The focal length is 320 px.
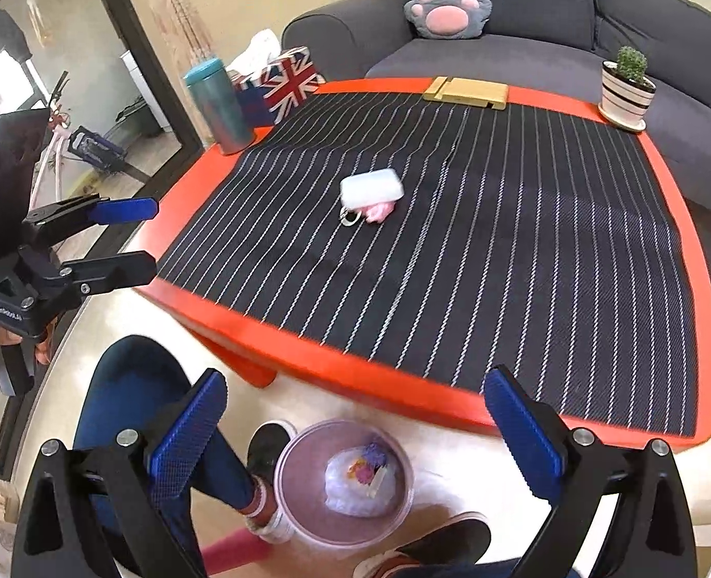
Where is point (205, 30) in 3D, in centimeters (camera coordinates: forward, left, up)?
(95.2, 67.3, 115.7)

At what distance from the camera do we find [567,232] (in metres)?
0.241

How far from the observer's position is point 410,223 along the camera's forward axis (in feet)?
0.934

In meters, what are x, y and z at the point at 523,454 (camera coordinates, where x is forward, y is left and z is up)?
(0.076, -0.050, -0.050)

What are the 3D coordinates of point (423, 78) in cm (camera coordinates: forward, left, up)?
(47.7, -12.4, 38.0)

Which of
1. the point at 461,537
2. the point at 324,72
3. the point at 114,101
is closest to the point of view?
the point at 461,537

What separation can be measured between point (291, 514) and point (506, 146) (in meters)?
0.584

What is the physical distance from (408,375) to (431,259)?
101 millimetres

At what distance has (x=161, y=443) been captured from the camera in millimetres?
65

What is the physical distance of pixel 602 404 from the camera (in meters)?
0.159

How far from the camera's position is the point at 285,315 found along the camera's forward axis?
0.257m

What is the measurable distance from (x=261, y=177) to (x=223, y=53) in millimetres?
1280

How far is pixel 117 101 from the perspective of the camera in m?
1.864

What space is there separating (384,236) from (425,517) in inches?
22.00

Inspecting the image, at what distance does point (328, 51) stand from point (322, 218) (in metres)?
0.598

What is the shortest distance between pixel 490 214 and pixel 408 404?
0.185m

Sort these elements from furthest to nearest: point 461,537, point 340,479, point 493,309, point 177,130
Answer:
point 177,130 → point 340,479 → point 461,537 → point 493,309

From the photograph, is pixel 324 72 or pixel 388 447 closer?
pixel 388 447

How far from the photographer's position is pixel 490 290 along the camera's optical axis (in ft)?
0.755

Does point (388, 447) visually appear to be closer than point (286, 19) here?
Yes

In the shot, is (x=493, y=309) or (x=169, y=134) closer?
(x=493, y=309)

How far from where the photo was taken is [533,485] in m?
0.067

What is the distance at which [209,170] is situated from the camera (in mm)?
443
